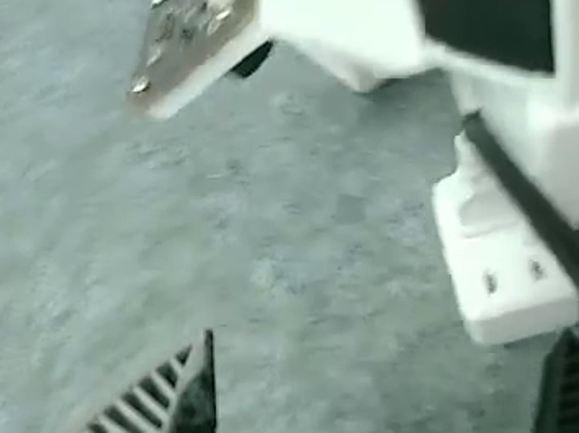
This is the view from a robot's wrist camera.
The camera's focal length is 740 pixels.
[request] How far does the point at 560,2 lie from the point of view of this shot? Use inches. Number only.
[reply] 4.2
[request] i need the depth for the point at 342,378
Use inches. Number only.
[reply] 8.4
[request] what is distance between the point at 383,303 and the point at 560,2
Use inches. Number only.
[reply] 5.1
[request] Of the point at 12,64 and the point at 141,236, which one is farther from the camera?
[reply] point at 12,64
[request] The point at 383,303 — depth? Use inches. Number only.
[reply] 8.8
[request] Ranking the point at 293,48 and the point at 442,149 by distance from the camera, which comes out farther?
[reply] point at 293,48
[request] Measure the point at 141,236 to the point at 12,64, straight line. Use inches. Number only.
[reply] 5.9
